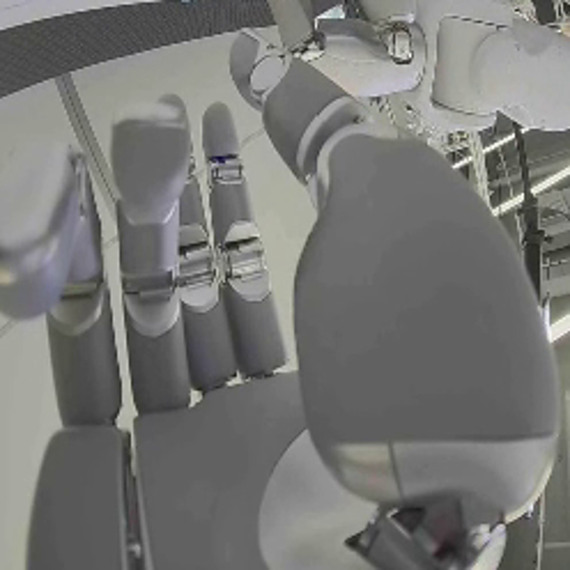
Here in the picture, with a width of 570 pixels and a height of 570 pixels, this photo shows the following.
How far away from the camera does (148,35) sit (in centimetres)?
29.4

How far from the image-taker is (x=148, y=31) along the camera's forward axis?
0.922ft

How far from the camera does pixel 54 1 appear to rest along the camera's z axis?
136 mm

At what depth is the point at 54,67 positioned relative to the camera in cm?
22.1

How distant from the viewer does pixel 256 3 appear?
1.243ft

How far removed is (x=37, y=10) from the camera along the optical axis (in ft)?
0.438

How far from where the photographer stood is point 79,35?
0.659 ft

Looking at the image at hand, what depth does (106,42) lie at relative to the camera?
0.247 metres
